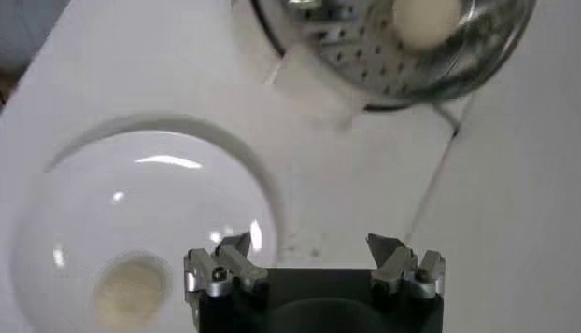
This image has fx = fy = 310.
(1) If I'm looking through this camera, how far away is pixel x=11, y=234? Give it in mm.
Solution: 364 mm
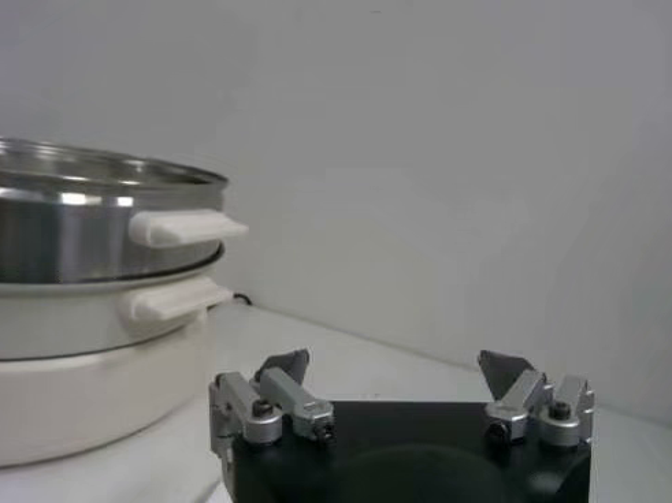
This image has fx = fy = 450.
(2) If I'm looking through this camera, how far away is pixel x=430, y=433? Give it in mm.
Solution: 150 mm
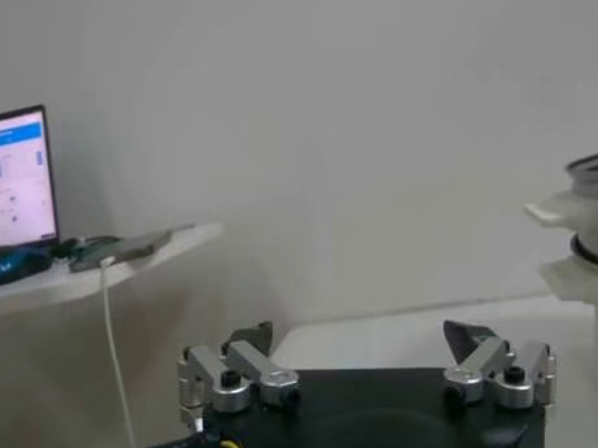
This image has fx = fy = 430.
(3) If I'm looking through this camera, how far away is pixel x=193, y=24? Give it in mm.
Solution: 728 mm
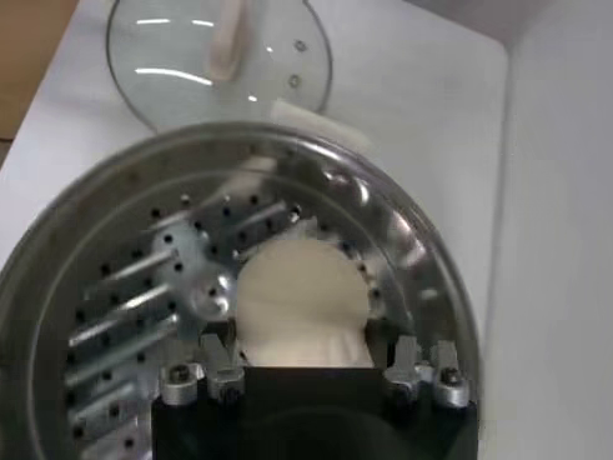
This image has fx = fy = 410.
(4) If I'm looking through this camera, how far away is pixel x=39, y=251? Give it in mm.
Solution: 221 mm
